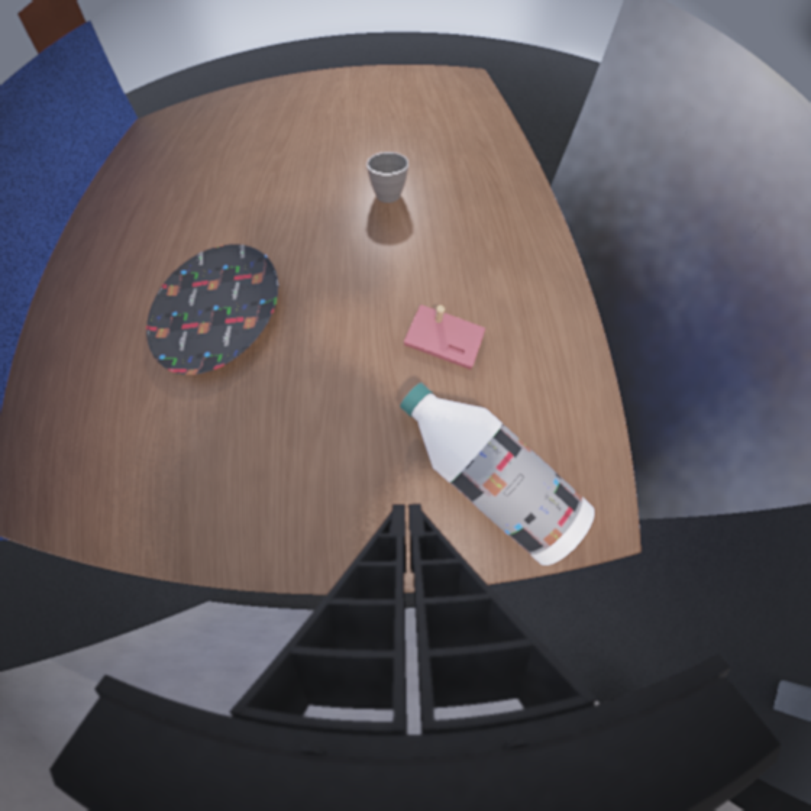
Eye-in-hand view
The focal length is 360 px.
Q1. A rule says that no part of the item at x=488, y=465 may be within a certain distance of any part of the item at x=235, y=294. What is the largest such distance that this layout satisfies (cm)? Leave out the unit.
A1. 17

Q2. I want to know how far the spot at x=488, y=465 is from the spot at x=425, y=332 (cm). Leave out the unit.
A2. 16

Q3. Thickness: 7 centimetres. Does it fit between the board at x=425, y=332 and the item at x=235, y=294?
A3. yep

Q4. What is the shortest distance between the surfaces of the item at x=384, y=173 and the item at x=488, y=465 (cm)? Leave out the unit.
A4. 27

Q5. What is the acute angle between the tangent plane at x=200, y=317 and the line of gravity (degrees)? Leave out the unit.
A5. 90

